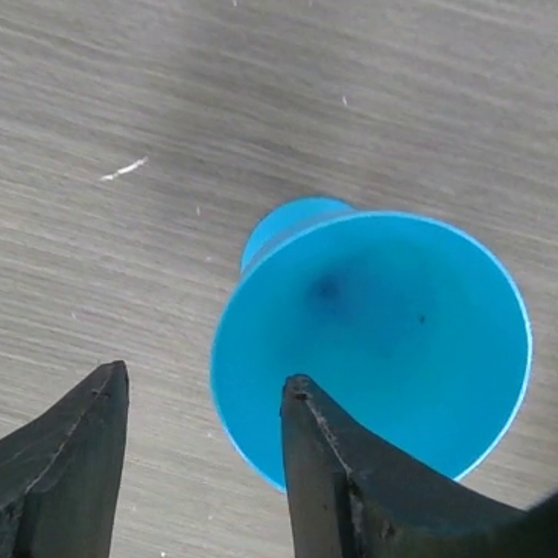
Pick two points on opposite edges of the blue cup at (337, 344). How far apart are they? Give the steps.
Actual span ≈ 8.3 cm
Opposite edges: (215, 344), (531, 344)
Apparent span = 531 - 215 = 316 px
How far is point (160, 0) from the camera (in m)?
0.31
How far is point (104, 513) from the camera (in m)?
0.12
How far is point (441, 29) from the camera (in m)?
0.31
